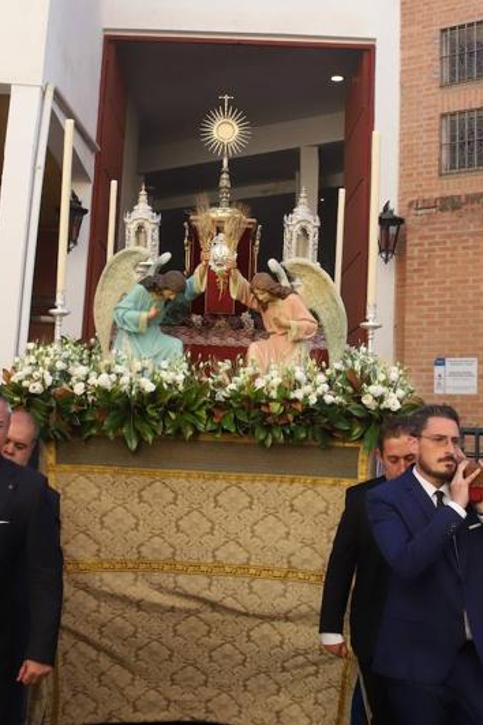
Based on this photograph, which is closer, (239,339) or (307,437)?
(307,437)

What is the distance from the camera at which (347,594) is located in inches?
150

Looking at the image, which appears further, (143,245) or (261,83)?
(261,83)

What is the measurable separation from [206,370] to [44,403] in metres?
1.30

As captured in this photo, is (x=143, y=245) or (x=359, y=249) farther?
(x=359, y=249)

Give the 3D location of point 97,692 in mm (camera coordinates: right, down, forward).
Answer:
(-694, 1579, 4519)

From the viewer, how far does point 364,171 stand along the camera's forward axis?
11423 mm

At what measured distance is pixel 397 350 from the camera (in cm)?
1072

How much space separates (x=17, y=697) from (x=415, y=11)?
10089 millimetres

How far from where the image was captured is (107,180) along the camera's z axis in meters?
12.1

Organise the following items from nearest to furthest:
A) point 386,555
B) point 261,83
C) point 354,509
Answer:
point 386,555
point 354,509
point 261,83

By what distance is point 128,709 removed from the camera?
452cm

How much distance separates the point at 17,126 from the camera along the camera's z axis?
8507 mm

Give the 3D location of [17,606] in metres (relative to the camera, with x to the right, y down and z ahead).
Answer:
(-0.80, 0.86, 3.30)

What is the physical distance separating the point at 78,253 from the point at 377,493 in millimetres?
8133

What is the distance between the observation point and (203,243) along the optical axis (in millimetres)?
7389

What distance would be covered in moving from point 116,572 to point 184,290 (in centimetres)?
227

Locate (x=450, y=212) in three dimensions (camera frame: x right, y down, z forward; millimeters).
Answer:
(2426, -1741, 10527)

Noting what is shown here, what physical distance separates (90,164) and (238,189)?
21.4 feet

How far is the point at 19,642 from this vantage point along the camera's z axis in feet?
10.9

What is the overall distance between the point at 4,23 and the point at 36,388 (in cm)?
549

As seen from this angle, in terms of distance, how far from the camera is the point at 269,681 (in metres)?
4.51

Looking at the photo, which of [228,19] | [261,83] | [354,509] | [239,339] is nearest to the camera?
[354,509]
